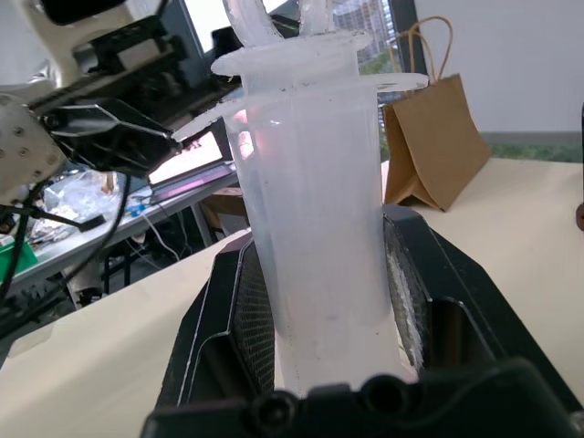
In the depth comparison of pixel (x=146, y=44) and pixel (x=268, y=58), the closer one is pixel (x=268, y=58).
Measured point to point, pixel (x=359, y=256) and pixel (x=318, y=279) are 11 mm apart.
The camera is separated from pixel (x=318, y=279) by 86 mm.
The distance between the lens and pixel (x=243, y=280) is 78 mm.
